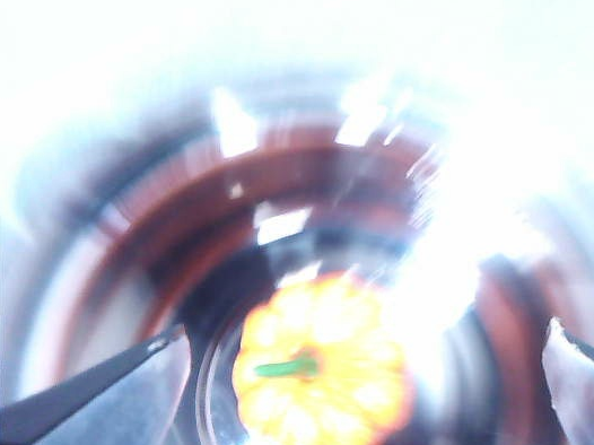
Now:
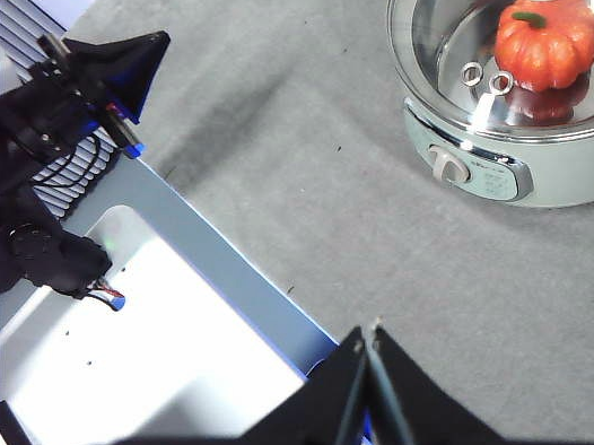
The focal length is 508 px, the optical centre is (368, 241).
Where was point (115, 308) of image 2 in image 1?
out of view
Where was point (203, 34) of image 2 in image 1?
out of view
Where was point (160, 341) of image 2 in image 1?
out of view
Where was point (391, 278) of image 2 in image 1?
out of view
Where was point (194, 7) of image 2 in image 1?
out of view
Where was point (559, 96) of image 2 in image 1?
hidden
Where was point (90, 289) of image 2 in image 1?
out of view
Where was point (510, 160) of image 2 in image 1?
out of view
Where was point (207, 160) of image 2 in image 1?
out of view
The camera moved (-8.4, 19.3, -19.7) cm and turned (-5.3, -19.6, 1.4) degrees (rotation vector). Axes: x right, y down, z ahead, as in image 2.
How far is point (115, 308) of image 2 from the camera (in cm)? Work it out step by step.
In image 1: out of view, so can't triangulate
Depth by eye ≈ 55.0 cm
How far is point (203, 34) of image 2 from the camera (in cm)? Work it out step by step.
In image 1: out of view, so can't triangulate
Depth by eye ≈ 65.5 cm
